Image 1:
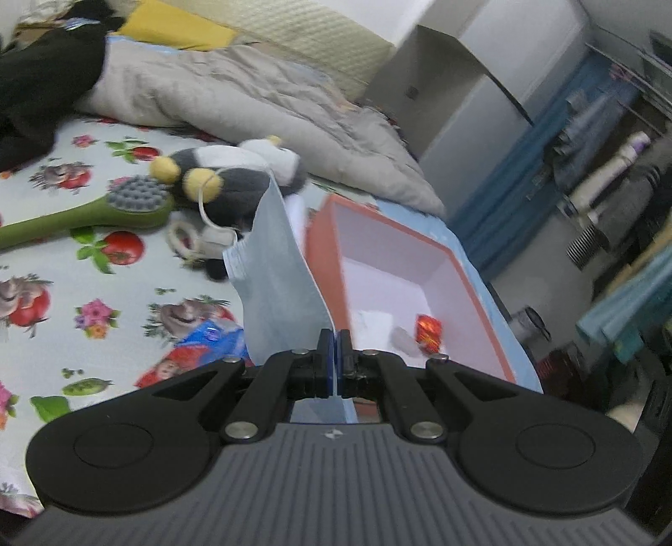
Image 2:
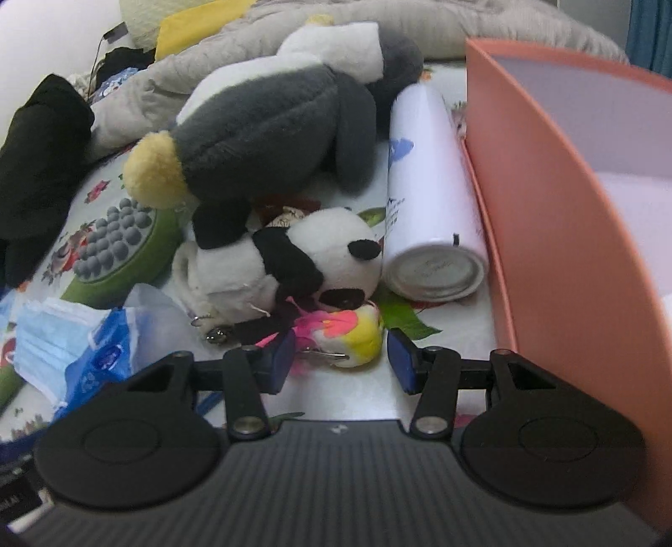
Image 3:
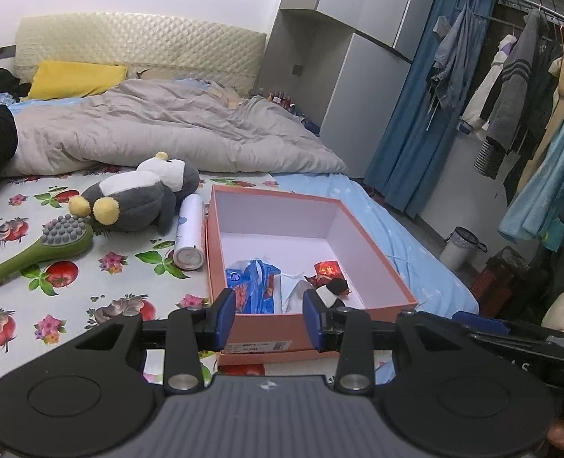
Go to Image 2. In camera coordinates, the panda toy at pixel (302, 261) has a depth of 15.6 cm.
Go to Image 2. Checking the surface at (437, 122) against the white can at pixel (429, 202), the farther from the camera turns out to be the surface at (437, 122).
